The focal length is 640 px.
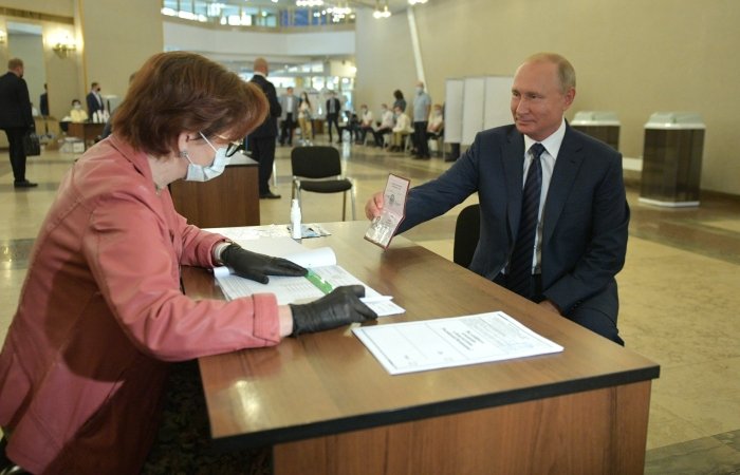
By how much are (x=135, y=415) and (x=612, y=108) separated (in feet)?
31.9

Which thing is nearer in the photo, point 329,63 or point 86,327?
point 86,327

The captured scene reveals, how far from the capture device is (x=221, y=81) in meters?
1.32

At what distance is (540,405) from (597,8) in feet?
33.2

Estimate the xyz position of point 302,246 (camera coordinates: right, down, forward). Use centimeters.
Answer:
(-21, 3, 200)

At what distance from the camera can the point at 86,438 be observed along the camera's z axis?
122 cm

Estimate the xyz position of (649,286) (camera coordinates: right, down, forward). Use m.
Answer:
(1.79, 0.31, 4.07)

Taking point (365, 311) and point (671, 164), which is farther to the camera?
point (671, 164)

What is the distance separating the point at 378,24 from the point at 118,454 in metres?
18.7

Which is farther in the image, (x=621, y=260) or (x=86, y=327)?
(x=621, y=260)

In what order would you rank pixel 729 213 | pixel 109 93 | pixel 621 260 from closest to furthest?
pixel 621 260 < pixel 729 213 < pixel 109 93

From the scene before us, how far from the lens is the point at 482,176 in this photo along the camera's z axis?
2270 mm

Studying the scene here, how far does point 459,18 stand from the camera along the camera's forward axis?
1416cm

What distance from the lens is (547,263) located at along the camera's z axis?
209 centimetres

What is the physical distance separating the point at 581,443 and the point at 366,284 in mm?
679

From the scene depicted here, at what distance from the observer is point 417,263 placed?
1.87 meters

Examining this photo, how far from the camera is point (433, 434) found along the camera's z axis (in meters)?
1.02

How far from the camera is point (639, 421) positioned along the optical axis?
1.15 metres

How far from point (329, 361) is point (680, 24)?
892 centimetres

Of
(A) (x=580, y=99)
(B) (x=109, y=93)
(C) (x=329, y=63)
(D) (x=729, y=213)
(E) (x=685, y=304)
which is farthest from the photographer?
(C) (x=329, y=63)

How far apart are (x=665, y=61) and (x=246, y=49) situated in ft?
63.7

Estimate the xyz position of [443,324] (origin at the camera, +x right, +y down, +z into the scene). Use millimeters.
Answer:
(151, 179, 1306)

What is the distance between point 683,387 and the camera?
2607 mm
